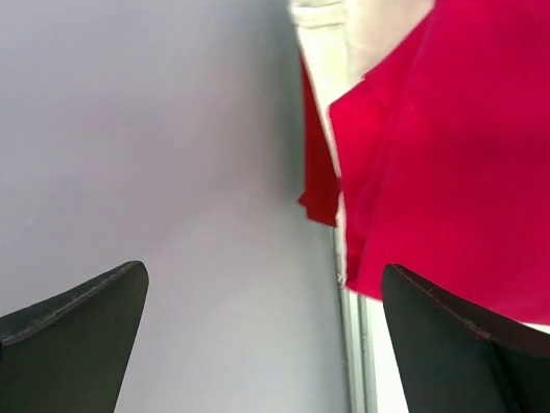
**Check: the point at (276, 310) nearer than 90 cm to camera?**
Yes.

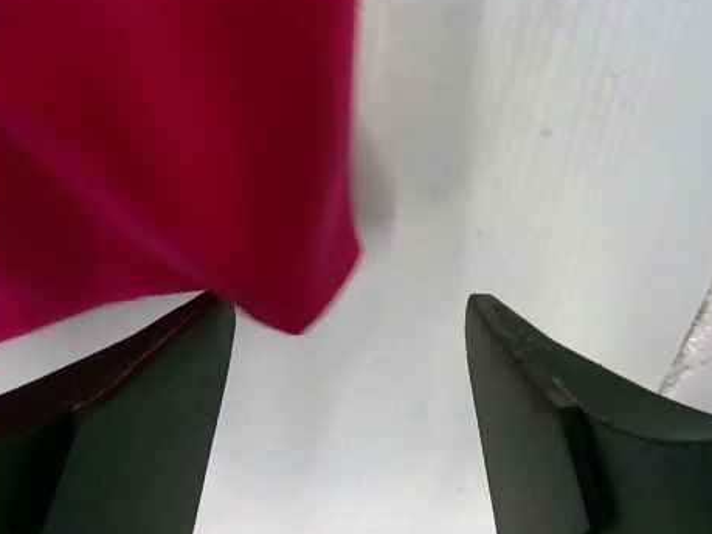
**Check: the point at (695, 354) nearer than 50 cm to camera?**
Yes.

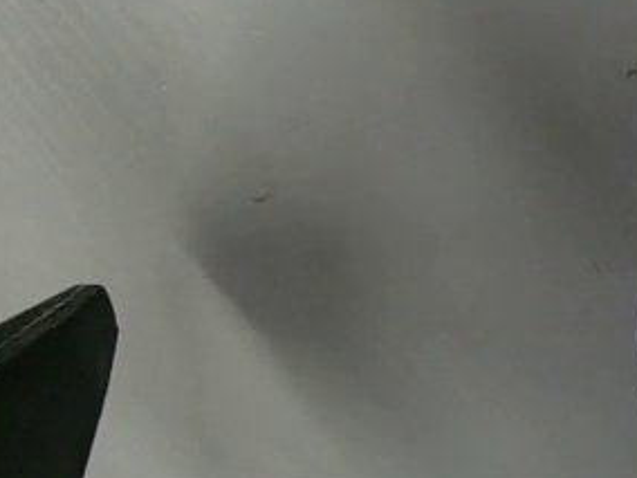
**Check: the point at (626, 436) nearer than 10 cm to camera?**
No.

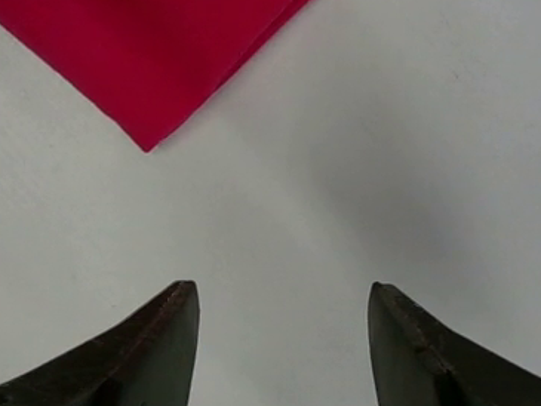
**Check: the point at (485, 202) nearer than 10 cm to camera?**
No.

